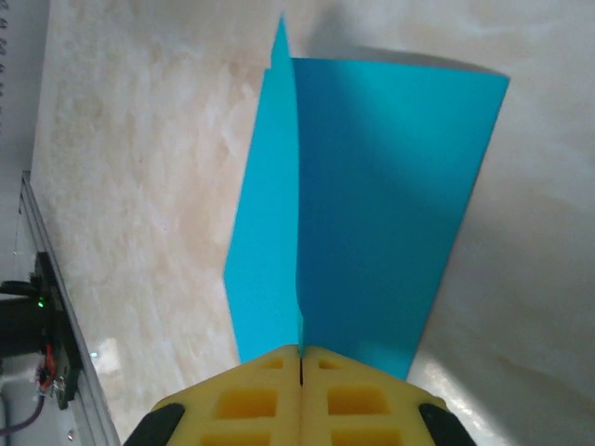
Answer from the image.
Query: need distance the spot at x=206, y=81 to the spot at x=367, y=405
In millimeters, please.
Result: Just about 170 millimeters.
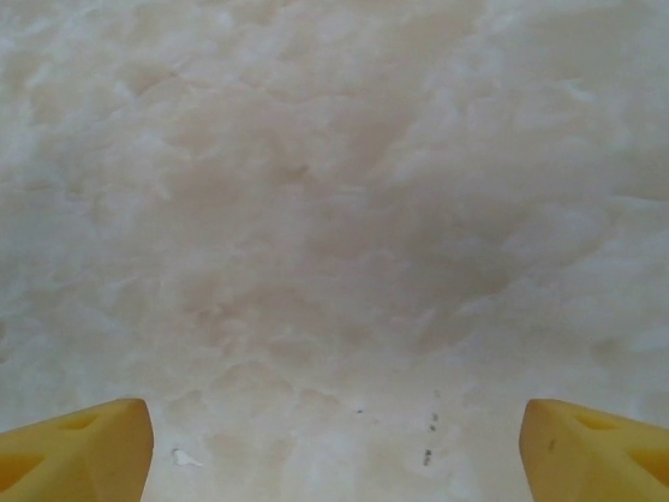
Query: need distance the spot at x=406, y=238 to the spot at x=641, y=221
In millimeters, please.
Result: Just about 101 millimeters.
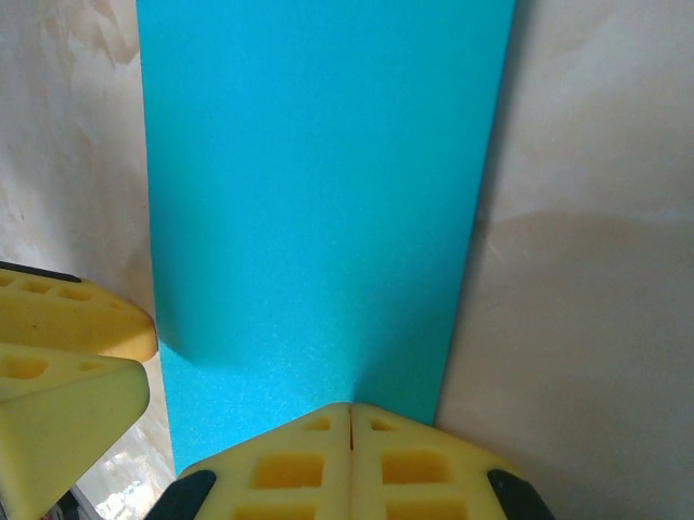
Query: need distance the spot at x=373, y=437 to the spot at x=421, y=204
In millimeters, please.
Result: Just about 41 millimeters.
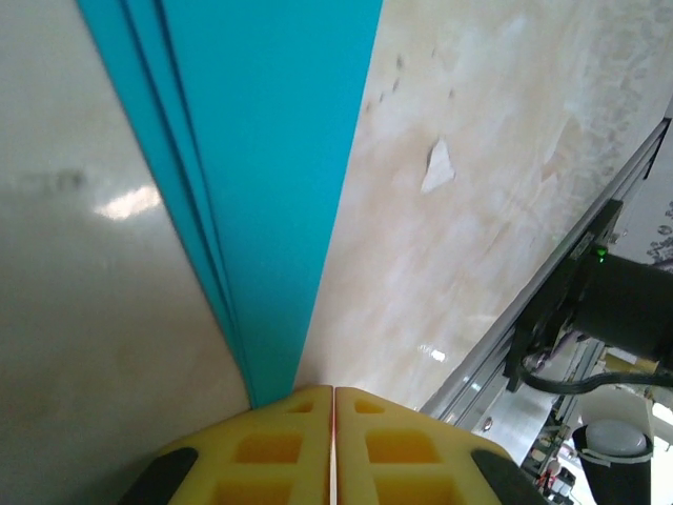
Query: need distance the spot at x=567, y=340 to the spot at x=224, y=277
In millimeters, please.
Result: Just about 339 millimeters.
